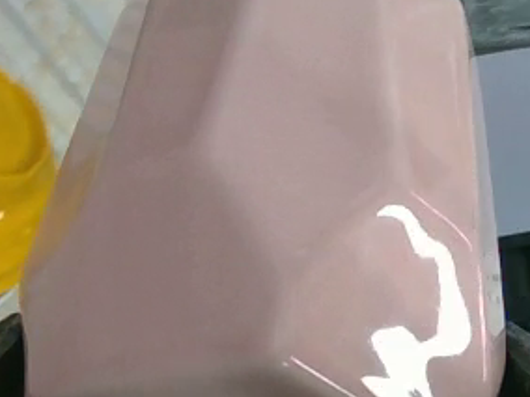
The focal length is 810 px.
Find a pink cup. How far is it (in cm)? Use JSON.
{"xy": [277, 200], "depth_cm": 10.0}
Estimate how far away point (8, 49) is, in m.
0.465
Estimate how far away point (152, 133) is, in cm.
11.1
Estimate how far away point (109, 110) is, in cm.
12.3
